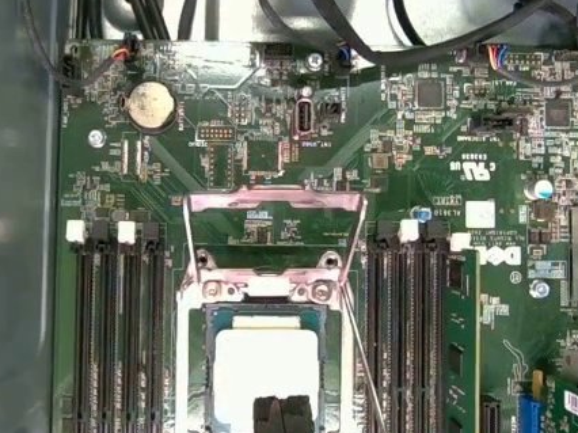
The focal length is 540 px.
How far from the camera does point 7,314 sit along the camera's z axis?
186mm

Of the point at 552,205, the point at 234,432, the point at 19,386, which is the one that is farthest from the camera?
the point at 552,205

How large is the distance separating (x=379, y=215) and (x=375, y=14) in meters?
0.10

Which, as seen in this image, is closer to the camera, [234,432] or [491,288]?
[234,432]

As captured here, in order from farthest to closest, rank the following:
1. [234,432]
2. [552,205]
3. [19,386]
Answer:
[552,205], [234,432], [19,386]

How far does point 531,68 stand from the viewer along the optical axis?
0.821 ft

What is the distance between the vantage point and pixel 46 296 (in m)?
0.22

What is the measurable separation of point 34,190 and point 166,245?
0.193ft

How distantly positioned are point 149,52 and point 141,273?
0.10m

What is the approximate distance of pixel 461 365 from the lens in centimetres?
22.3

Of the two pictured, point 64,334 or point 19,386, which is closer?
point 19,386

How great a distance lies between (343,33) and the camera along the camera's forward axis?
204 mm

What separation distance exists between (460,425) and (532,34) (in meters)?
0.18

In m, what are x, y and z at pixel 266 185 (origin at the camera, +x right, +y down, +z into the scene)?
(-0.010, -0.014, 0.236)

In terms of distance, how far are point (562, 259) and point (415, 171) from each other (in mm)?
77

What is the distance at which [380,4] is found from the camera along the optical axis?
0.26 m

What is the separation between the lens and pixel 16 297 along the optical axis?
0.636ft

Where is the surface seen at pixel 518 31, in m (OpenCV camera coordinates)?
(0.110, -0.089, 0.263)

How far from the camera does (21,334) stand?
19.9 cm

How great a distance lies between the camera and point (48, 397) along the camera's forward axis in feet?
0.74

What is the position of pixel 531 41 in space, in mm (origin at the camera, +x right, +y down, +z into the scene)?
(117, -85, 264)

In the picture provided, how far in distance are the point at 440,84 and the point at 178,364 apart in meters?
0.17
